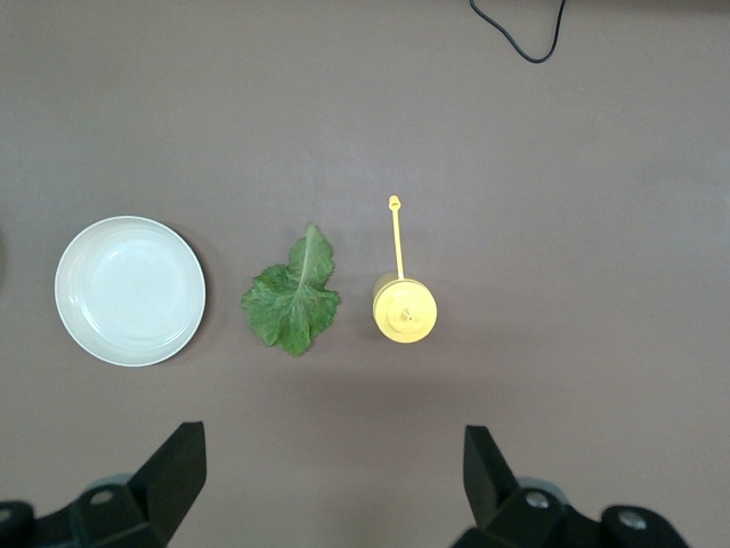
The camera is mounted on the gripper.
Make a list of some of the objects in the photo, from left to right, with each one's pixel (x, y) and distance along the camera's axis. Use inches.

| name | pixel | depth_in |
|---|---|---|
| white plate | [130, 291] | 23.3 |
| green lettuce leaf | [290, 305] | 22.9 |

